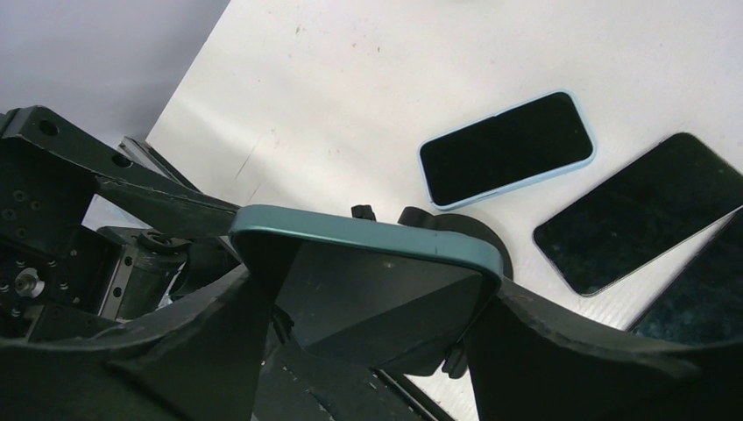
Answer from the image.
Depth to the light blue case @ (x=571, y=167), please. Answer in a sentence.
The depth is 32.9 centimetres.

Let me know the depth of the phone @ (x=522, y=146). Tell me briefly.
34.8 centimetres, roughly.

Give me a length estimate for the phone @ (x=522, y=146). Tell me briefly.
Around 14.8 centimetres long.

